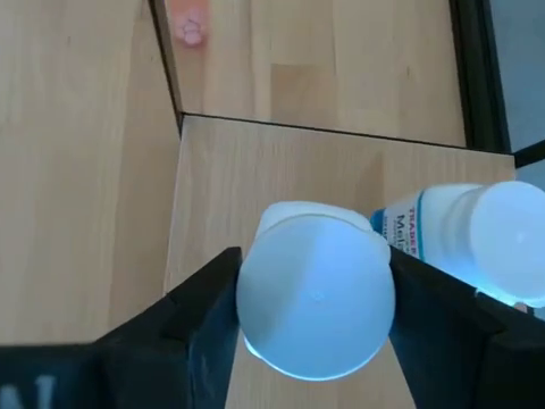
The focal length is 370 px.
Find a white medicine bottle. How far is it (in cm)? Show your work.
Position in the image: (315, 301)
Endpoints: (240, 273), (394, 312)
Apparent span = √((394 − 240)² + (312 − 273)²) = 159 px
Real span ≈ 3.8 cm
Distance from the camera = focal length × real span / apparent span = 370 × 3.8 / 159 = 8.8 cm
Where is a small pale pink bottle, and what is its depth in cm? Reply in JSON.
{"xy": [187, 27], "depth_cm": 23.9}
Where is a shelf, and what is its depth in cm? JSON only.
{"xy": [254, 165], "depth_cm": 18.9}
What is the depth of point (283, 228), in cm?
9.1
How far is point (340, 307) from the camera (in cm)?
8.6
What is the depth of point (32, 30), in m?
0.235
